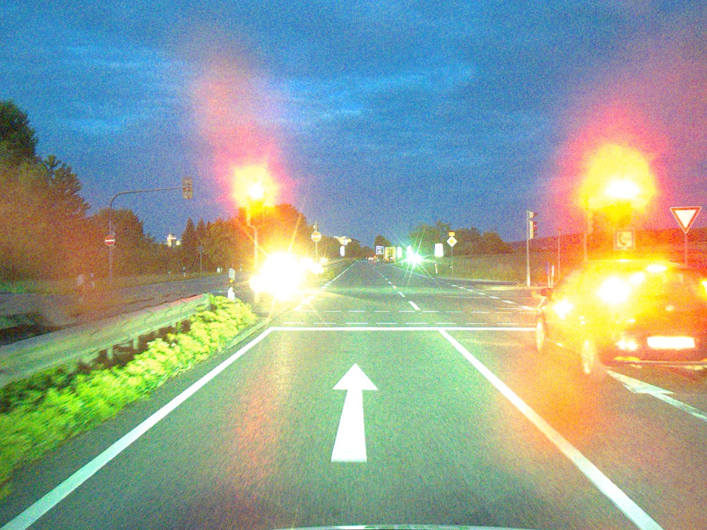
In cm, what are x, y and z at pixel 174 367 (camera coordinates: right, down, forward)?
(-225, 123, 907)

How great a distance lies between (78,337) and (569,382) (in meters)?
5.68

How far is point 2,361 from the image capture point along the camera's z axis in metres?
5.65

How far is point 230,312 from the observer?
43.8 feet

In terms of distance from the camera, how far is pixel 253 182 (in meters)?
21.1

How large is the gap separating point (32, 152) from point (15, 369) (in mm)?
48187

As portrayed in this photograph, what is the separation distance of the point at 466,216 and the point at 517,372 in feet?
155

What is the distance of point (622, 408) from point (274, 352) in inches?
225

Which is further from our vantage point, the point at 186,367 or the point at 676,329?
the point at 186,367

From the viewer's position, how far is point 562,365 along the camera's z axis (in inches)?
396

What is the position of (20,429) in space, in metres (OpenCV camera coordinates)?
(-2.28, 1.07, 4.96)

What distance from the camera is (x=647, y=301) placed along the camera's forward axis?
27.5 ft

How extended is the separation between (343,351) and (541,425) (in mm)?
5246

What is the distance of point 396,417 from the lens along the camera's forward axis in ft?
22.3

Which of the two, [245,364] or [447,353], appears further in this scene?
[447,353]

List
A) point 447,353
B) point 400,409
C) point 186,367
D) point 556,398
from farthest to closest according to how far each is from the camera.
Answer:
point 447,353 → point 186,367 → point 556,398 → point 400,409

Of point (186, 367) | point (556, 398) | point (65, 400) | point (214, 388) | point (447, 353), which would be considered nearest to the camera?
point (65, 400)

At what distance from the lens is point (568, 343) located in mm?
10006

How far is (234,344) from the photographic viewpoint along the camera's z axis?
1201cm

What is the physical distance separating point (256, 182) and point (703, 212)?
13.1 meters

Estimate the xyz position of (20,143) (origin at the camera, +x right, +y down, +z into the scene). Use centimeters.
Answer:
(-2220, -775, 4835)

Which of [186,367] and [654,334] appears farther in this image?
[186,367]

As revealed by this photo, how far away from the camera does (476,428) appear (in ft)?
20.8
